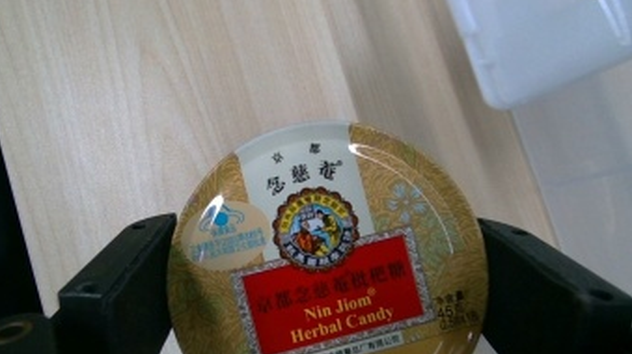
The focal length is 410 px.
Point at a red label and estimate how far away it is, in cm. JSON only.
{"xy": [310, 306], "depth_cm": 7.6}
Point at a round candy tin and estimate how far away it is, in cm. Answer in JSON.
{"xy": [329, 267], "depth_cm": 7.6}
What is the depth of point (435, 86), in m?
0.170
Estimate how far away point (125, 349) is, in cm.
6.7
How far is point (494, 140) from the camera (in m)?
0.168
